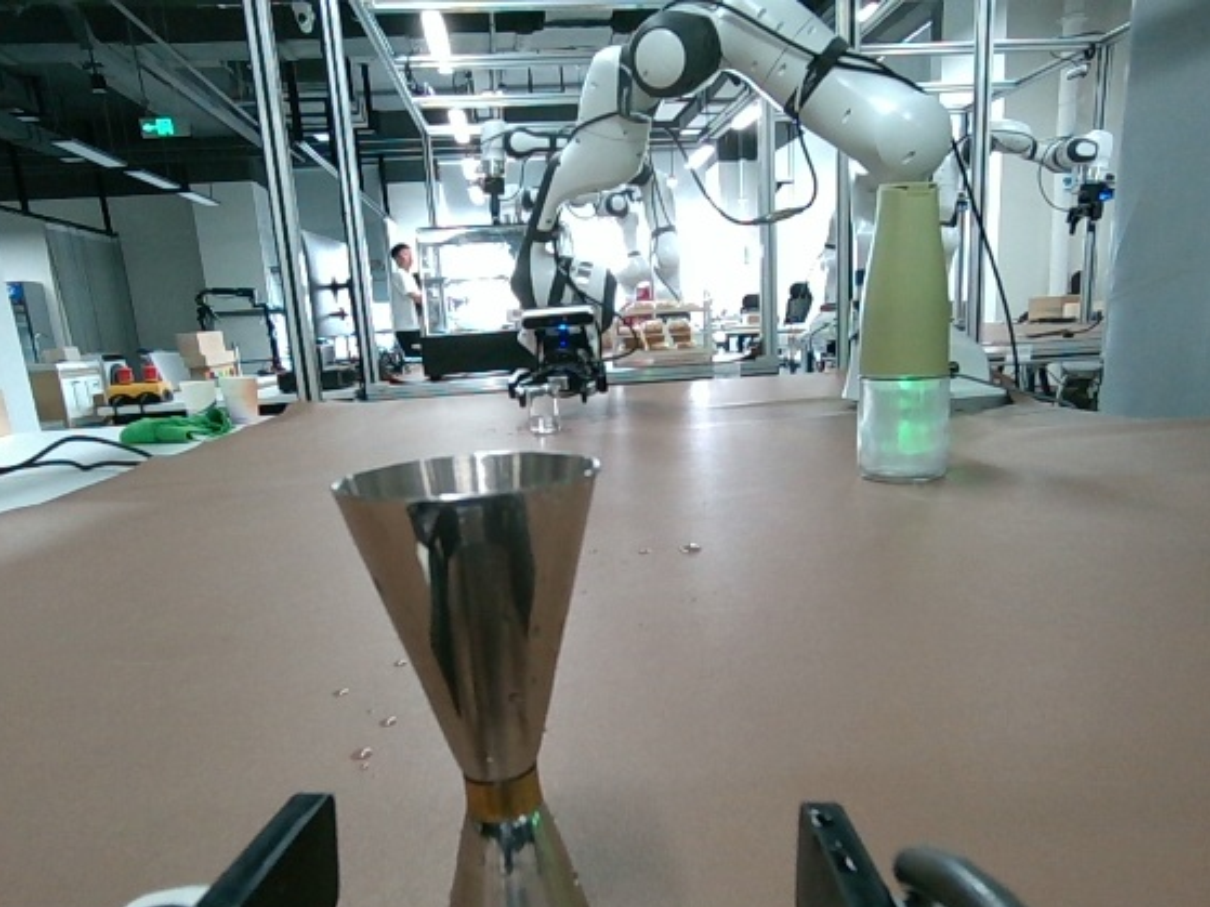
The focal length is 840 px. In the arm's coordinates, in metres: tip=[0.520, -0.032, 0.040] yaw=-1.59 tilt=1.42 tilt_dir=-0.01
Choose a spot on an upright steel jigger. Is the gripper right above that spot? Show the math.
Upright steel jigger: at (488, 739)
Spot straight below the gripper: (566, 845)
Error right in the picture ≈ -0.012 m
Error up in the picture ≈ -0.002 m
Picture right, in the arm's axes = (cos(yaw), sin(yaw)) = (cos(-1.59), sin(-1.59)) = (-0.019, -1.000)
Picture up, in the arm's axes = (-sin(yaw), cos(yaw)) = (1.000, -0.019)
Move = error right × picture right + error up × picture up = -0.012 × (-0.019, -1.000) + (-0.002) × (1.000, -0.019) = (-0.002, 0.012) m
Goal = tip + move = (0.520, -0.032) + (-0.002, 0.012) = (0.518, -0.020) m
Length of the move = √((-0.002)² + 0.012²) = 0.012 m
Lined up (within 0.02 m)? 0.012 < 0.02, so yes
